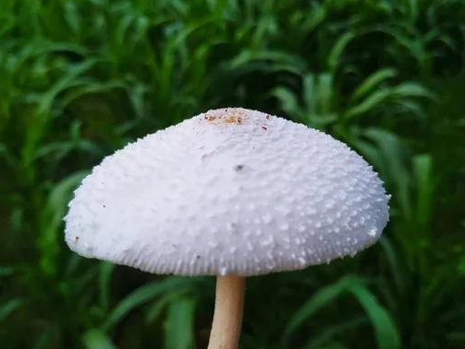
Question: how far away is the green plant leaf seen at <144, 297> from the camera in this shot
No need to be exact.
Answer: 538 mm

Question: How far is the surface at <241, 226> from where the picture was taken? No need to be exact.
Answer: 352 mm

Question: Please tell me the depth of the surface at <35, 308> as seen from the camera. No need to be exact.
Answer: 585 mm

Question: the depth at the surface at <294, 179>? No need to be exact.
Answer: 371 mm

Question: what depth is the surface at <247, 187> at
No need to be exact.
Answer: 361 mm

